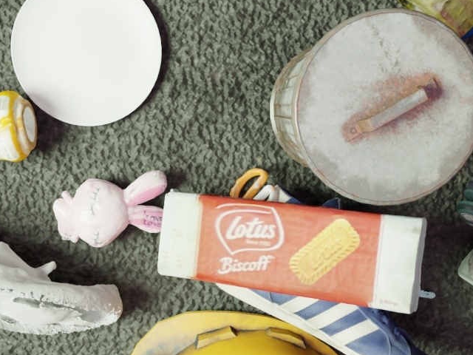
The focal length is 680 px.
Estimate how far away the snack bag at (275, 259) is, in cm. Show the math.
Edges: (158, 239), (421, 268)
True span ≈ 22.1 cm
Apparent span = √((421 − 158)² + (268 − 239)²) = 265 px
Depth = focal length × true span ÷ apparent span = 680 × 22.1 ÷ 265 = 56.7 cm
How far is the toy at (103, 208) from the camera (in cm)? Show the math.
Edges: (53, 204), (165, 189)
True span ≈ 10.5 cm
Apparent span = √((165 − 53)² + (204 − 189)²) = 113 px
Depth = focal length × true span ÷ apparent span = 680 × 10.5 ÷ 113 = 63.2 cm
